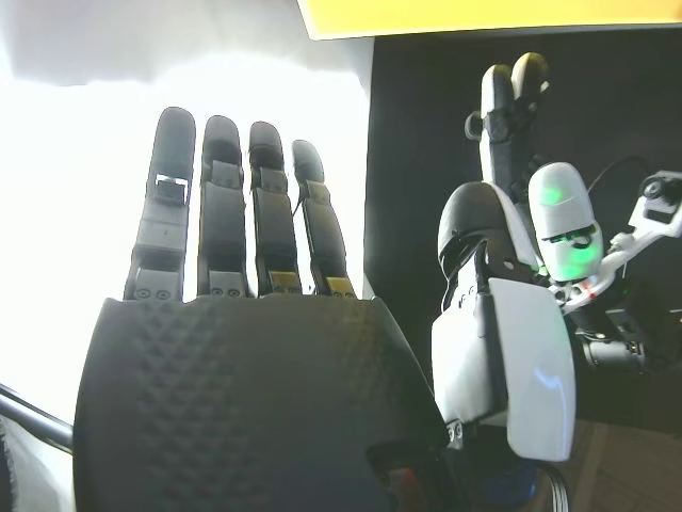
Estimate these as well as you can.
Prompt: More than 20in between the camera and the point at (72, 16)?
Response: No

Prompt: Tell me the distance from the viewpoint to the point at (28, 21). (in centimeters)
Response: 26.2cm

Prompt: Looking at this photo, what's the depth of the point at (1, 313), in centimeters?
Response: 32.3cm

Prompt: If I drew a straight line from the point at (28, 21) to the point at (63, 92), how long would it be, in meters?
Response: 0.055m

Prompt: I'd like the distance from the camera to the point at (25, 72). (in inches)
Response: 10.7in

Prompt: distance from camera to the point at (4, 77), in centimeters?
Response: 26.4cm

